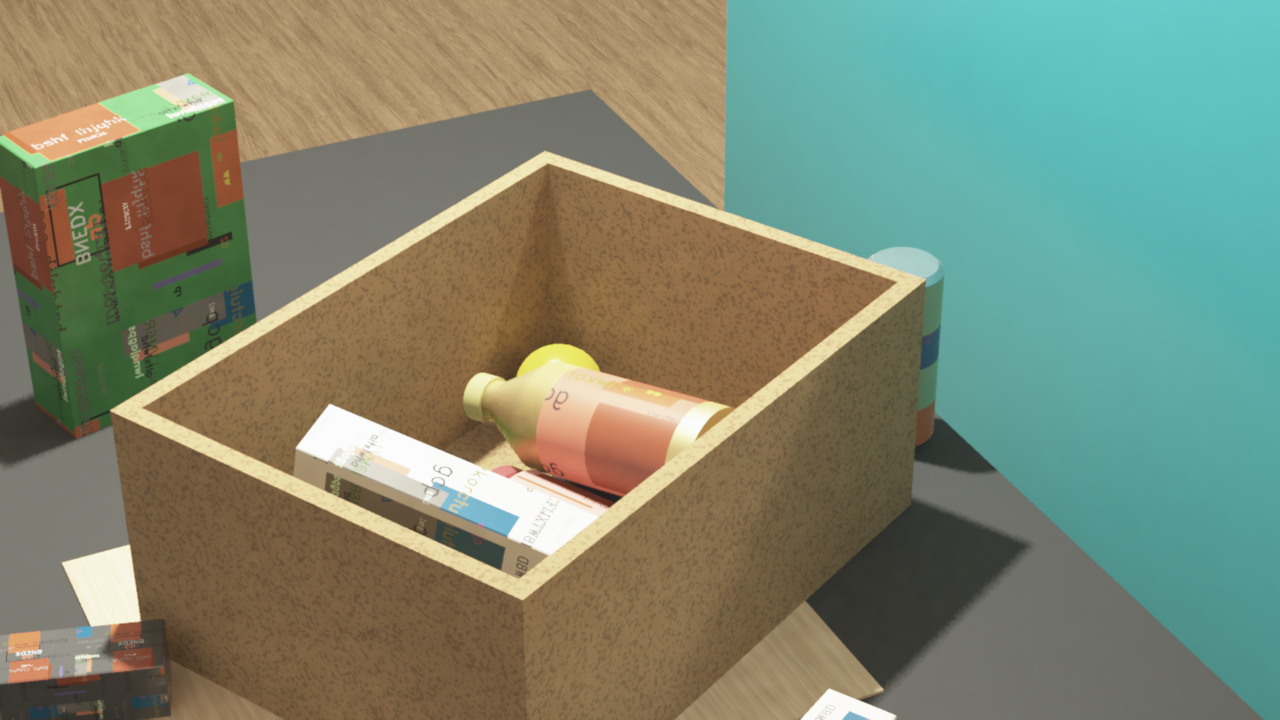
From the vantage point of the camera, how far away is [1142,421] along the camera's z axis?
66.84 inches

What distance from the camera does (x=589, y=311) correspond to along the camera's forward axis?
1664 mm

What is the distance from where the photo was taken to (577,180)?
1616 millimetres

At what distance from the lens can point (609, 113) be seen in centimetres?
207.9

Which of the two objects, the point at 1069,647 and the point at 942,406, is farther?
the point at 942,406

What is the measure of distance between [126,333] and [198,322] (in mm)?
57

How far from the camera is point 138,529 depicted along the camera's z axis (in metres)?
1.403

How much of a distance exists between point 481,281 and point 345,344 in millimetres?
134

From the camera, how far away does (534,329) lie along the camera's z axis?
167.6 cm

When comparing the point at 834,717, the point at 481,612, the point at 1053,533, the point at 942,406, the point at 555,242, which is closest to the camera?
the point at 481,612

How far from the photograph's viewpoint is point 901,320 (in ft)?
4.851

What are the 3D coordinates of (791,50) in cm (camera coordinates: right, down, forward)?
(13.0, -26.5, 206.1)

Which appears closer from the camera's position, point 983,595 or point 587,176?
point 983,595

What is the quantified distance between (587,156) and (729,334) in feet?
1.496

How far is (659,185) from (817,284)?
45.8 cm

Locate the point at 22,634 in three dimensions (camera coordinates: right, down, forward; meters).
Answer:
(-0.361, 0.160, 1.405)

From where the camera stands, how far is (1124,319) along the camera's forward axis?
1.688m
